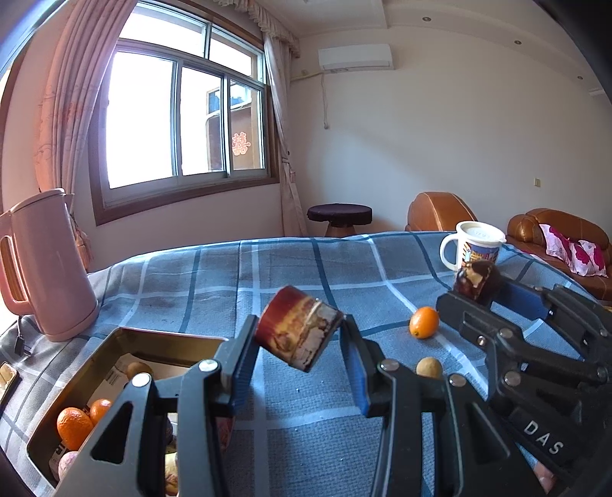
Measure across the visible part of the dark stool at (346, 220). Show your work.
Physical size ~ 55.4 cm
Edge pixels: (311, 220), (372, 220)
Size in pixels = 372 - 311 = 61 px
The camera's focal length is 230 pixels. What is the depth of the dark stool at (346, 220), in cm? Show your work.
Distance = focal length * physical size / size in pixels = 230 * 55.4 / 61 = 208.9 cm
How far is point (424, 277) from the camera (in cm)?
37.0
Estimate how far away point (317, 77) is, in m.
2.00
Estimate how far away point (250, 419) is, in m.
0.16
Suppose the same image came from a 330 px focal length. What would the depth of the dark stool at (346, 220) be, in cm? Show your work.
Distance = focal length * physical size / size in pixels = 330 * 55.4 / 61 = 299.7 cm
